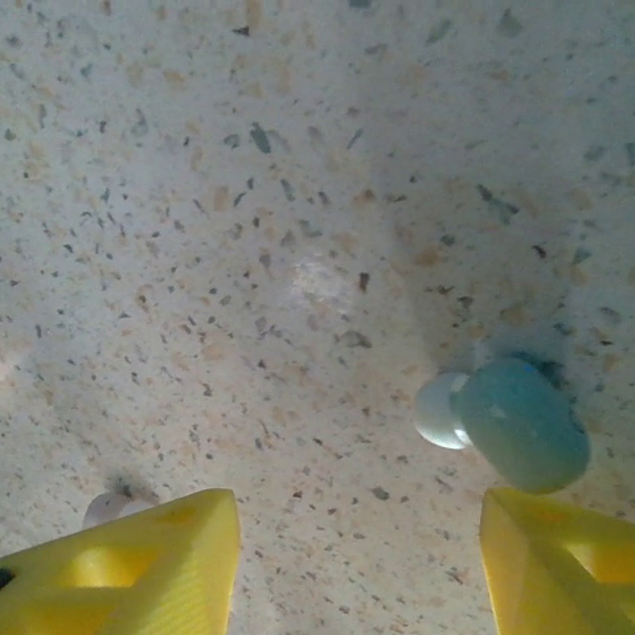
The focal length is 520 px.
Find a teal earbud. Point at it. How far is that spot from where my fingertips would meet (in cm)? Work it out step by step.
Where the fingertips would meet: at (358, 515), depth ~ 9.3 cm
Teal earbud: at (521, 423), depth ~ 7.7 cm
Forward = object depth - fingertip depth = 7.7 - 9.3 = -1.6 cm
Right of the fingertips ~ 2.4 cm
Down from the fingertips ~ -2.0 cm
Straight-line distance = sqrt(forward**2 + right**2 + down**2) = sqrt((-1.6)**2 + 2.4**2 + (-2.0)**2) = 3.5 cm
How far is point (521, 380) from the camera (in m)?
0.08
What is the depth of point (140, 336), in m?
0.12
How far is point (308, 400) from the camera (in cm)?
10.7
